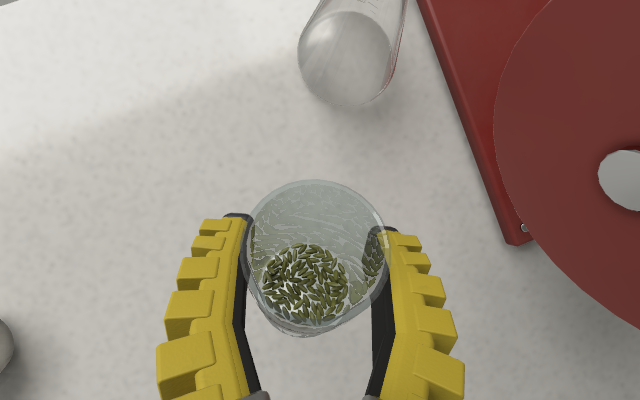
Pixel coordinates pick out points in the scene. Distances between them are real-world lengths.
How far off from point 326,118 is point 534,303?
248 mm

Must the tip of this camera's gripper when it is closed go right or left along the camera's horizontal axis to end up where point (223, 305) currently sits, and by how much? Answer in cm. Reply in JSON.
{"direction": "left", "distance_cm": 2.3}

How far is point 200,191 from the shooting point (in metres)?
0.254

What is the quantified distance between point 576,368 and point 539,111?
10.36 inches

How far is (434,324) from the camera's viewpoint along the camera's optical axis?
0.087 metres

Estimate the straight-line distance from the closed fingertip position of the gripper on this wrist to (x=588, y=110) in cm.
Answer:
13.9

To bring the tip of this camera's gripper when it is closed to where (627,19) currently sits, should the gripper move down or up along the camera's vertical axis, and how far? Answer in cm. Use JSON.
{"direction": "up", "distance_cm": 9.0}

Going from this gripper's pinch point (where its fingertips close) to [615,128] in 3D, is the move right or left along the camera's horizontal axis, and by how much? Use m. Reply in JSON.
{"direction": "right", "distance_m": 0.127}

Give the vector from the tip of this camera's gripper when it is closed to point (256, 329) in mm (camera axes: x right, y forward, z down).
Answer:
(-50, 140, 84)

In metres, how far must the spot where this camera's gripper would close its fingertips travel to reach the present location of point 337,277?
0.041

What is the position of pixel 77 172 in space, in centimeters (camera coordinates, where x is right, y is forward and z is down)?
(-19.2, 24.6, -2.2)

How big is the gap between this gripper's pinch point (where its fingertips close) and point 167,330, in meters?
0.054

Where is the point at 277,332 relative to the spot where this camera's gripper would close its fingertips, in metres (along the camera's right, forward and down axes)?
(-0.032, 0.141, 0.087)

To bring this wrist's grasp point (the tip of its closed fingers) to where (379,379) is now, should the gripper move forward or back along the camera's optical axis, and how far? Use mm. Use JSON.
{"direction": "back", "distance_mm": 46}

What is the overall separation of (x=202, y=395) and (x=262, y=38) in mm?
260

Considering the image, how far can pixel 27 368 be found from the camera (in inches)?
9.67

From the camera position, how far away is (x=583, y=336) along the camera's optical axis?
0.284 metres

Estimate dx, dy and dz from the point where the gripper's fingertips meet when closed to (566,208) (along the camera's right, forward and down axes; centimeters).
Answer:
(13.8, 4.9, -2.0)

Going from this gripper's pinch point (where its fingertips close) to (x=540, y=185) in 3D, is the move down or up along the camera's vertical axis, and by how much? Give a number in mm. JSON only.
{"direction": "up", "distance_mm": 33}

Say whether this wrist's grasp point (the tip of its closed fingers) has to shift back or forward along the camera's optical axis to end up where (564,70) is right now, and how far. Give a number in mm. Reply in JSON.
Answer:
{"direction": "forward", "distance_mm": 21}
